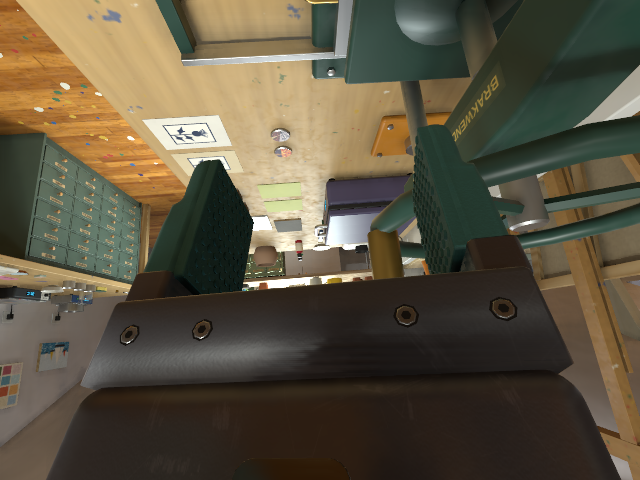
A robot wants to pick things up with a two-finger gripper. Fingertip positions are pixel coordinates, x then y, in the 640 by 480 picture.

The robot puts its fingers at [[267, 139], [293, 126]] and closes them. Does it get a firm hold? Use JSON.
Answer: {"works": true}

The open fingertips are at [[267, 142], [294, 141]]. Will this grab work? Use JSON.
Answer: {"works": false, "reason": "misses"}

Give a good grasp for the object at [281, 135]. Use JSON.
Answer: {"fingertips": [[266, 133], [294, 132]]}

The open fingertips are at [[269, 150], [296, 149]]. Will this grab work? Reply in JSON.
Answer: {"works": true}

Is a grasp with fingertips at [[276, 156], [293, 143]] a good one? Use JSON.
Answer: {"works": true}

